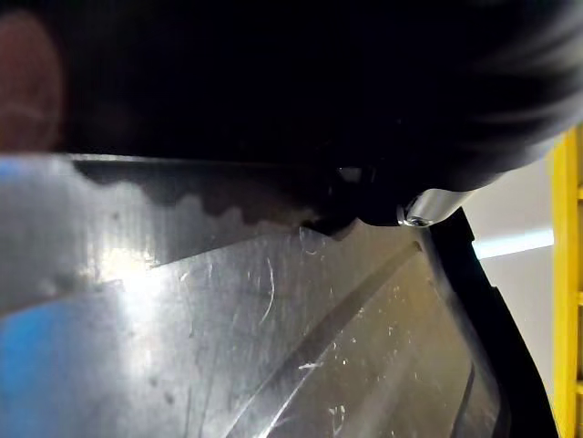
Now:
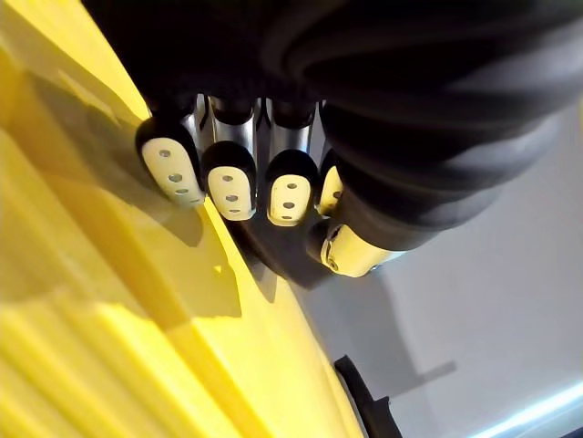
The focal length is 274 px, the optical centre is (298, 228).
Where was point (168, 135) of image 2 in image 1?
moved
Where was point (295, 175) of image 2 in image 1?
moved
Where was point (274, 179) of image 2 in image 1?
moved
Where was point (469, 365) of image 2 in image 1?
out of view
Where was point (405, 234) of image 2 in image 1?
on the gripper
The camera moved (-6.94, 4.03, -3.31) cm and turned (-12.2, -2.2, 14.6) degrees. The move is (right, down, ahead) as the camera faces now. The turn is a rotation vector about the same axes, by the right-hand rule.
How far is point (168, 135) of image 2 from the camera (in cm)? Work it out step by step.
Match in image 1: it moved, so can't triangulate
Estimated depth ≈ 8.7 cm
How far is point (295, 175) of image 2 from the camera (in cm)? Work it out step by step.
Match in image 1: it moved, so can't triangulate
Estimated depth ≈ 10.0 cm
